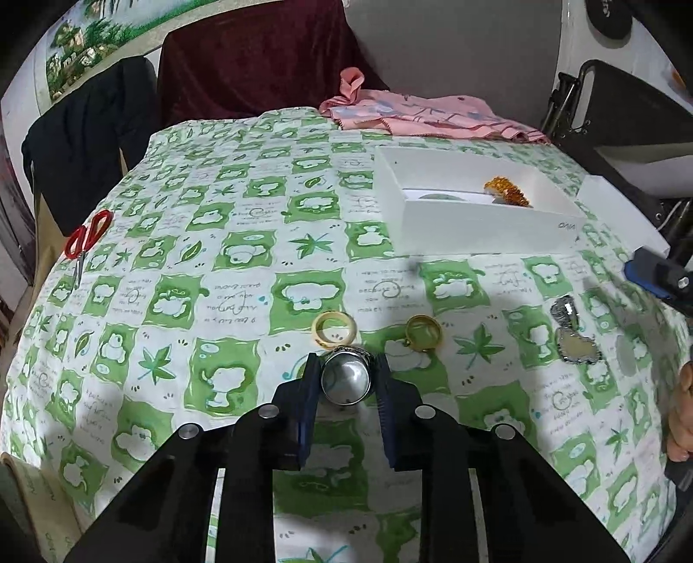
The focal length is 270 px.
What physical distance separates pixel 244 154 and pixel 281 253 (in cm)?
23.0

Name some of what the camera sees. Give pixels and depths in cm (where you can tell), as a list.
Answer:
- pale yellow ring [334, 329]
- green-and-white tablecloth [217, 243]: 19.0 cm
- silver ring [347, 381]
- gold ring [423, 332]

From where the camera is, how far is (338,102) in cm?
42.8

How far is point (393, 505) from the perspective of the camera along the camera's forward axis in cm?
8.7

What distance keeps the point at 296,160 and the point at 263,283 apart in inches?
7.75

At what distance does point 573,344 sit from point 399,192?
159 mm

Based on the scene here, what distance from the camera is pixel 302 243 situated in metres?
0.188

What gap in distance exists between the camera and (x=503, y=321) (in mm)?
147

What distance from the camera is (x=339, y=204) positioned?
8.65 inches

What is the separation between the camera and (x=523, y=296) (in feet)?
0.525

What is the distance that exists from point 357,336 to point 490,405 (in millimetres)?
81

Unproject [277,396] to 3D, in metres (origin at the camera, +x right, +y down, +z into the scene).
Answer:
(-0.026, 0.037, 0.091)

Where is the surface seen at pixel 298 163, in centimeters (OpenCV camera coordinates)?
(-5.8, -15.4, 28.1)

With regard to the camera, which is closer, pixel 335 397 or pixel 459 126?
pixel 335 397

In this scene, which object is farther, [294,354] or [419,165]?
[419,165]

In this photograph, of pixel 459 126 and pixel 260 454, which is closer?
pixel 260 454

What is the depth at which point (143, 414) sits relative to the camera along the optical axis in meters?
0.104

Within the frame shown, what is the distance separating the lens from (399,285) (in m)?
0.165
